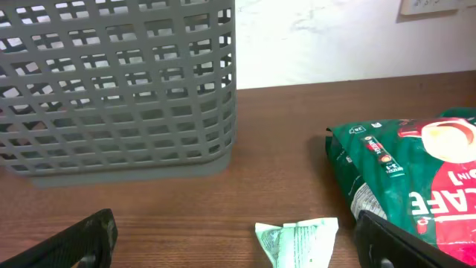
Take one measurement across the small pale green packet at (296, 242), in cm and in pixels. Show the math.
Actual span ≈ 7.1 cm
Endpoints: (259, 242), (334, 242)
Span in the image = 334 - 259 = 75 px
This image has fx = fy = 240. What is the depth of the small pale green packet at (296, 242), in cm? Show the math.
Depth = focal length * actual span / span in the image = 240 * 7.1 / 75 = 22.7 cm
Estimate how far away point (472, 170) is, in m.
0.228
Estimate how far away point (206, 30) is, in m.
0.239
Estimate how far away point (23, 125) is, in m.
0.289
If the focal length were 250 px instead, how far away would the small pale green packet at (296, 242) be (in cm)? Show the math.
Depth = focal length * actual span / span in the image = 250 * 7.1 / 75 = 23.7 cm
